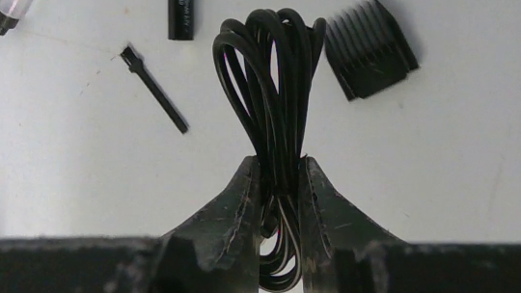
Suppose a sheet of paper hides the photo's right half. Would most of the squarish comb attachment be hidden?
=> yes
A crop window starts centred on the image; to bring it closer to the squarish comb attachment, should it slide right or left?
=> right
